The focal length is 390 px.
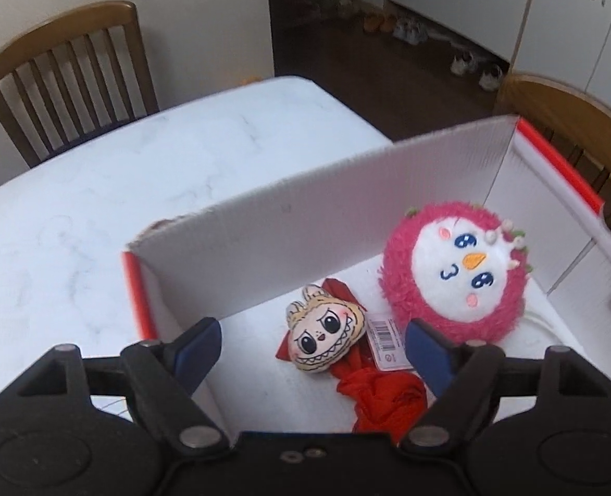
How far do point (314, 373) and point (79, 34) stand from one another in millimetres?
939

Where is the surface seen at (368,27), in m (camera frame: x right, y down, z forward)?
(0.381, -1.358, 2.105)

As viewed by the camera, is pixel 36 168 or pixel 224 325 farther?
pixel 36 168

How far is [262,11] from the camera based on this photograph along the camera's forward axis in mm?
1038

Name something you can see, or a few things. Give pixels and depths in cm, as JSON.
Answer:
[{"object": "white marble-look worktop", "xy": [126, 170], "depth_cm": 37.1}]

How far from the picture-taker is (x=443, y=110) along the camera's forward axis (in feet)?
5.432

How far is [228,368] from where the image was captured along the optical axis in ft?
0.836

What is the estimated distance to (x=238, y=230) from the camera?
21.4cm

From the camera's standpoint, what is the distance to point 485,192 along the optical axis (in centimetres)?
30.0

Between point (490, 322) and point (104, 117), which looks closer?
point (490, 322)

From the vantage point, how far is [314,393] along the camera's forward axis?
24.2 centimetres

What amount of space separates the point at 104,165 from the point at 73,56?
0.677 m

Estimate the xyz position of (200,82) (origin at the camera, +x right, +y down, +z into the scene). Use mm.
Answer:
(-336, -521, 1123)

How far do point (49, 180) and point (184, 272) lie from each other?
28.4cm

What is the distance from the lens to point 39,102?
0.806 metres

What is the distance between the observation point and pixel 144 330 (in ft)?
0.521

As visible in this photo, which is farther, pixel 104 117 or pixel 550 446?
pixel 104 117

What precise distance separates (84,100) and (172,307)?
3.007ft
